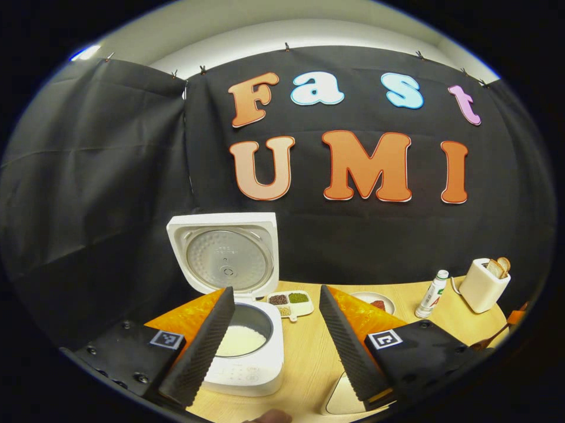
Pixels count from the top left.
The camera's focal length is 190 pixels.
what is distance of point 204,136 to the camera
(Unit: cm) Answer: 92.7 cm, roughly.
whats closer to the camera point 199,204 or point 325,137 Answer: Point 325,137 sits closer.
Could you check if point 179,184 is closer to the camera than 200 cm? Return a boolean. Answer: True
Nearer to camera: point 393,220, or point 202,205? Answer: Looks like point 393,220.
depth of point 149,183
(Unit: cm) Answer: About 71.4 cm from the camera.
